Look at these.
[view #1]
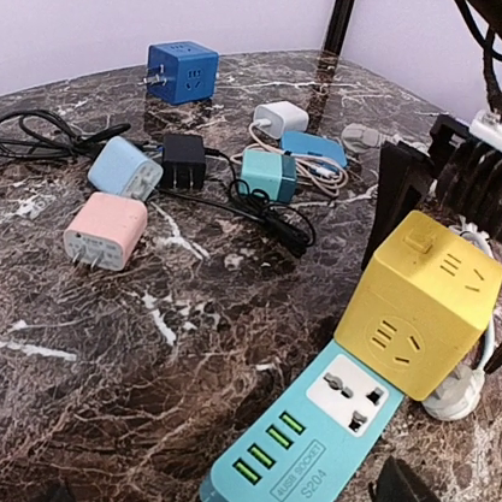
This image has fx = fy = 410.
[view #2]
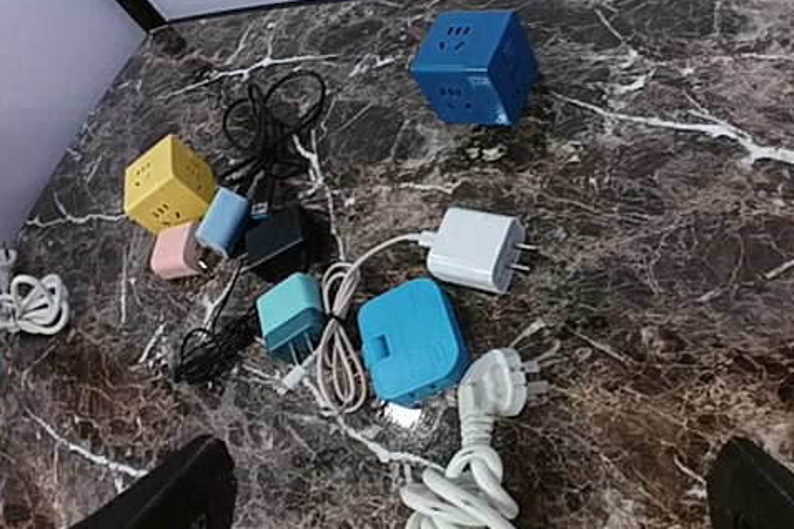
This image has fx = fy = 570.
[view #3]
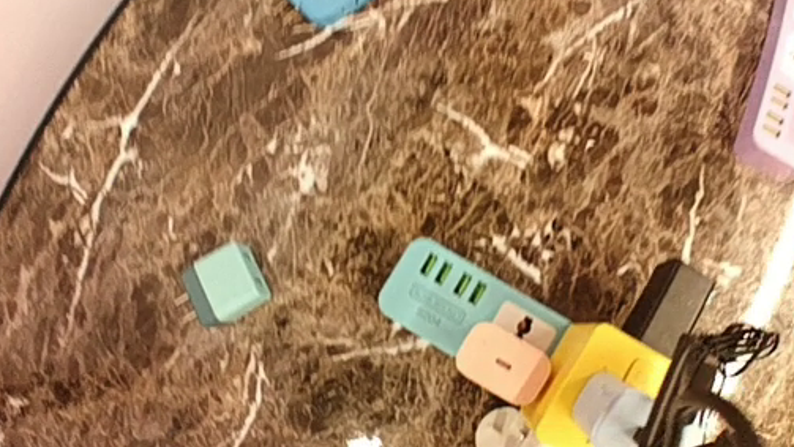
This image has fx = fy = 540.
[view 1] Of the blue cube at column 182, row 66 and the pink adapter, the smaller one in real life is the pink adapter.
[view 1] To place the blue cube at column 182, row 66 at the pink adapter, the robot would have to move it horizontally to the left in the image.
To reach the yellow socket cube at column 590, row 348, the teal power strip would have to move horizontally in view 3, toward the right.
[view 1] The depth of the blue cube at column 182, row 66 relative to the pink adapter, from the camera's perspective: farther.
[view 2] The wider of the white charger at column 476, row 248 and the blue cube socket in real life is the blue cube socket.
